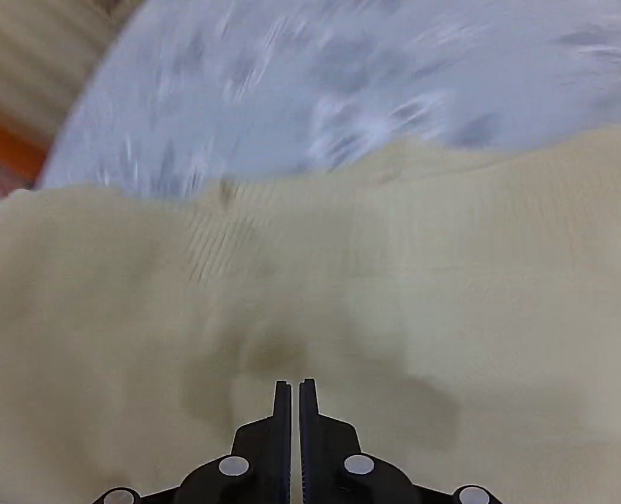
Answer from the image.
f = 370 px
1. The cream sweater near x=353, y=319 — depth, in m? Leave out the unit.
0.195
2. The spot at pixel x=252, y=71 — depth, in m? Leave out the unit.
0.360
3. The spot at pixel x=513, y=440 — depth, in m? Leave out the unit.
0.139
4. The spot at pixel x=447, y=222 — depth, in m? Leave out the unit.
0.201
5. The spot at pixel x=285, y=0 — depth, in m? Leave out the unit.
0.424
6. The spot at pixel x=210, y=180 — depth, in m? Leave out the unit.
0.303
